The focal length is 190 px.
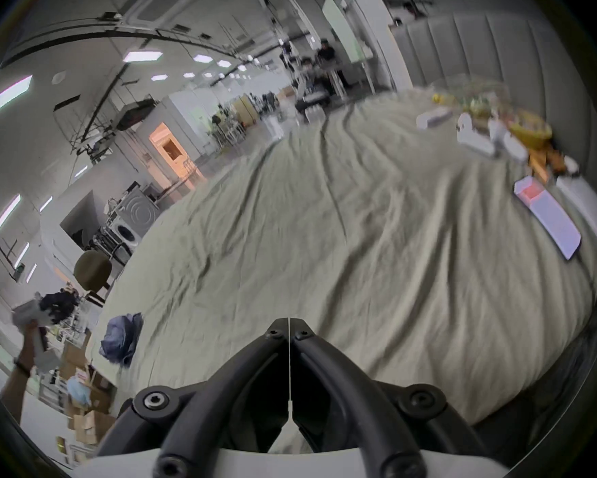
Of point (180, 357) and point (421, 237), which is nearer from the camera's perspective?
point (421, 237)

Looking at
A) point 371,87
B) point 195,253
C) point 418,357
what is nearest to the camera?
point 418,357

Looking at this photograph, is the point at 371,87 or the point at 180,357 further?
the point at 371,87

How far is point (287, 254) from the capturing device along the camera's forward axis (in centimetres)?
32.8

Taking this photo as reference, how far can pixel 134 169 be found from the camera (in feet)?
17.345

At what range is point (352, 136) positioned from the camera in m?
0.536

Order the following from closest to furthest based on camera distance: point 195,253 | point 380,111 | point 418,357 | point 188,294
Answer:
1. point 418,357
2. point 188,294
3. point 195,253
4. point 380,111

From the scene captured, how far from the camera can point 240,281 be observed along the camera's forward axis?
1.098ft

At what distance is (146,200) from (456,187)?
3214mm

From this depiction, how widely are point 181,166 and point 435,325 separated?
804.5 centimetres

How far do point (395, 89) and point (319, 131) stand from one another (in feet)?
9.882

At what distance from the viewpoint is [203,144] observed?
5.776 m

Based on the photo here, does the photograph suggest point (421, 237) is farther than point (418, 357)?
Yes

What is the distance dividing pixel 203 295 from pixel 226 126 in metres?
6.532

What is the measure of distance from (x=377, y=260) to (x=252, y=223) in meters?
0.302

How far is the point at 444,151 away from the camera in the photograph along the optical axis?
31.5cm

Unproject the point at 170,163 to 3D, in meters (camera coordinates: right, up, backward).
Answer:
(-4.875, 2.911, -5.958)

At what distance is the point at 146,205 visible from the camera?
2208 millimetres

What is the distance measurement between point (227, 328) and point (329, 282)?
177 mm

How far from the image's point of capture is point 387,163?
14.68 inches

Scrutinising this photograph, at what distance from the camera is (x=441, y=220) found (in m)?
0.232

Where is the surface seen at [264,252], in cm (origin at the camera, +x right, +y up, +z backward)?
(-6.3, -2.6, -35.8)

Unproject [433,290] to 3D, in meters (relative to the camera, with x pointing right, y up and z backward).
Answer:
(0.157, -0.059, -0.185)
